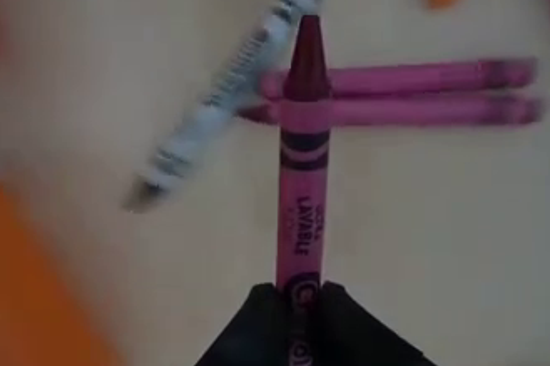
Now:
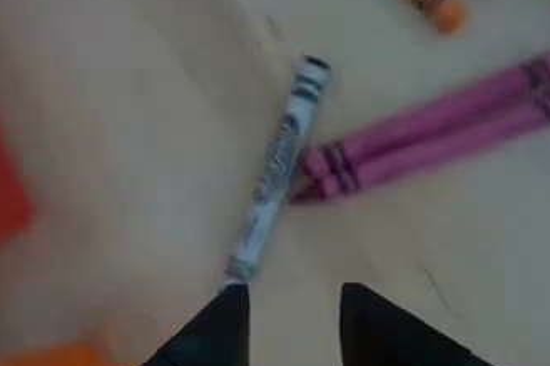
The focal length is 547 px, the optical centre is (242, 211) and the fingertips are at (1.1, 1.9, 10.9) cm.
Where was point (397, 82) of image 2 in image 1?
[373, 36]
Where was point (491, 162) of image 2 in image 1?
[429, 142]
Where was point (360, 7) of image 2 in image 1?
out of view
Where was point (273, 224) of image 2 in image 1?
[216, 131]
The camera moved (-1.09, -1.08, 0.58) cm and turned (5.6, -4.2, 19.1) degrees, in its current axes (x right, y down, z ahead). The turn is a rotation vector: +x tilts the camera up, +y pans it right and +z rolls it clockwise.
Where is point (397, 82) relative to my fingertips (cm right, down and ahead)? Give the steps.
In image 1: (373, 36)
Lens distortion: small
Corrected for the turn = (373, 36) rotated by (-5.6, 4.2, -19.1) degrees = (355, 51)
Parallax in x = 355 - 397 = -42 px
Pixels from centre = 355 - 242 = 113 px
Depth = (focal length × move right - pixels from centre × move ahead) / parallax = (547 × (-1.09) - 113 × 0.58) / (-42) = (-596.23 - 65.54) / (-42) = -661.77 / (-42) = 15.8 cm
Right of the camera = (x - centre x) × depth / focal length = (397 - 242) × 15.8 / 547 = 4.5 cm
Down from the camera = (y - centre y) × depth / focal length = (82 - 211) × 15.8 / 547 = -3.7 cm
Offset = (right, down, depth) - fingertips = (4.5, -3.7, 15.8) - (1.1, 1.9, 10.9) = (3.4, -5.6, 4.9) cm
Between the fingers? no
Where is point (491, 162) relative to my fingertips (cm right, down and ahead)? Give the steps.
In image 1: (429, 142)
Lens distortion: small
Corrected for the turn = (429, 142) rotated by (-5.6, 4.2, -19.1) degrees = (447, 129)
Parallax in x = 447 - 491 = -44 px
Pixels from centre = 447 - 242 = 205 px
Depth = (focal length × move right - pixels from centre × move ahead) / parallax = (547 × (-1.09) - 205 × 0.58) / (-44) = (-596.23 - 118.9) / (-44) = -715.13 / (-44) = 16.3 cm
Right of the camera = (x - centre x) × depth / focal length = (491 - 242) × 16.3 / 547 = 7.4 cm
Down from the camera = (y - centre y) × depth / focal length = (162 - 211) × 16.3 / 547 = -1.5 cm
Offset = (right, down, depth) - fingertips = (7.4, -1.5, 16.3) - (1.1, 1.9, 10.9) = (6.3, -3.4, 5.4) cm
Between the fingers? no
